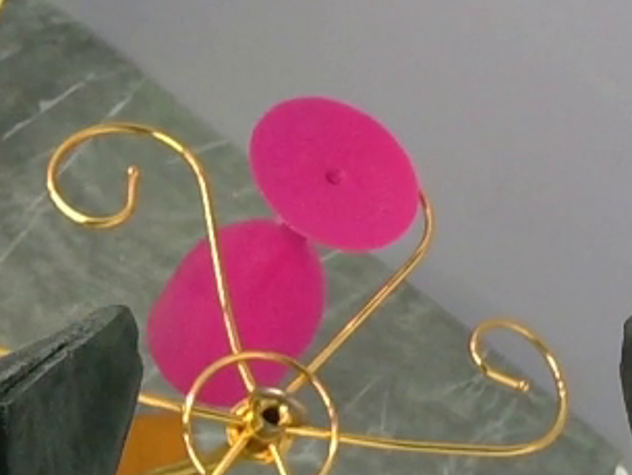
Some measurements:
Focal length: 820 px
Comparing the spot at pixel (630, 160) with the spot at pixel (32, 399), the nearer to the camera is the spot at pixel (32, 399).
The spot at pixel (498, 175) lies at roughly 25 inches from the camera.
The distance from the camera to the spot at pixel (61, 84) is 29 inches.
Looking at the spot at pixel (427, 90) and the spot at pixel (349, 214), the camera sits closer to the spot at pixel (349, 214).
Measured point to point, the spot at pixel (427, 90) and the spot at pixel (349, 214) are 12 inches apart.
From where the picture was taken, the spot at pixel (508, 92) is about 23 inches away.
